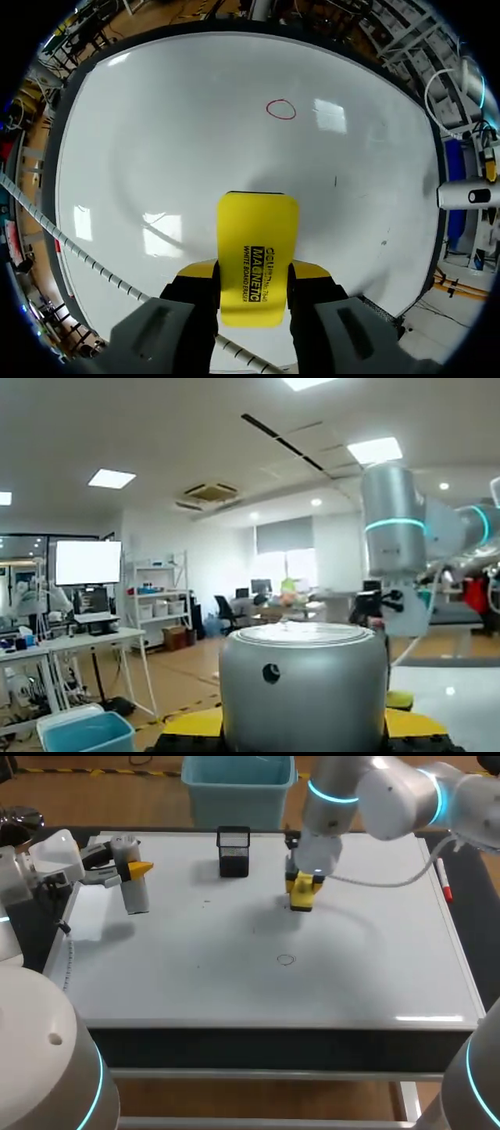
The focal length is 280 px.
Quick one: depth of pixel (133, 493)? Maybe 13.8 ft.
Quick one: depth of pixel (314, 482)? Maybe 13.8 ft.
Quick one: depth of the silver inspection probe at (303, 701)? Maybe 0.2 ft.
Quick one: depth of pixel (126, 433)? Maybe 8.0 ft.
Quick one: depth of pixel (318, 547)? Maybe 18.0 ft.
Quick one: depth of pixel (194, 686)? Maybe 8.9 ft.
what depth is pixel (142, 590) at 14.7 ft or so.
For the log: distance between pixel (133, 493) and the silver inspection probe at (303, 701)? Roughly 15.6 ft in a straight line.
